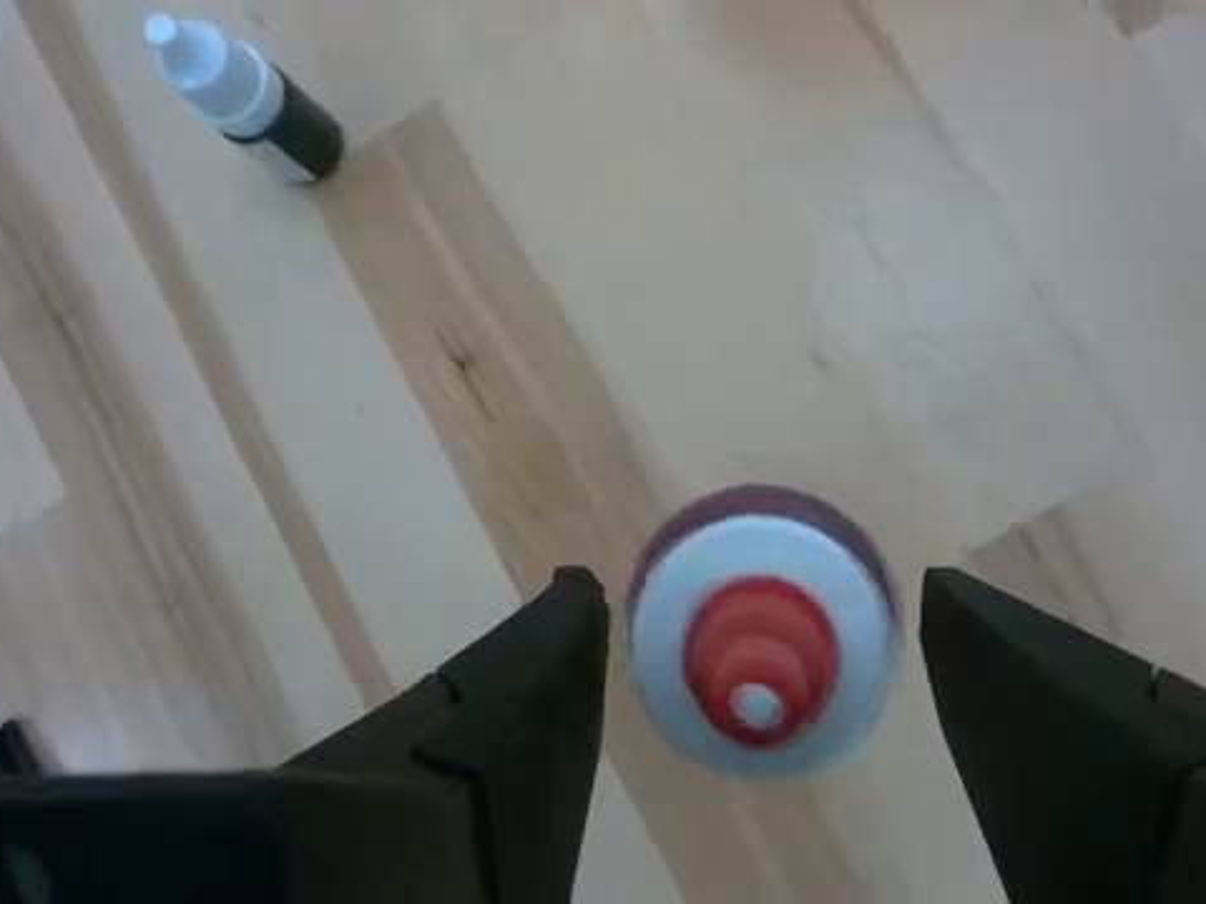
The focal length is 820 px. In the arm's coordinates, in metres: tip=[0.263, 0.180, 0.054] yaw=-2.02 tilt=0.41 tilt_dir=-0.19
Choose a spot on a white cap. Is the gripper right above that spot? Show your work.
White cap: at (757, 639)
Where the gripper would land: (767, 596)
Error right in the image ≈ -0.001 m
Error up in the image ≈ 0.000 m
Image right, in the arm's axes = (cos(yaw), sin(yaw)) = (cos(-2.02), sin(-2.02)) = (-0.434, -0.901)
Image up, in the arm's axes = (-sin(yaw), cos(yaw)) = (0.901, -0.434)
Move = error right × image right + error up × image up = -0.001 × (-0.434, -0.901) + 0.000 × (0.901, -0.434) = (0.000, 0.001) m
Goal = tip + move = (0.263, 0.180) + (0.000, 0.001) = (0.263, 0.181) m
Length of the move = √(0.000² + 0.001²) = 0.001 m
Lined up (within 0.02 m)? 0.001 < 0.02, so yes
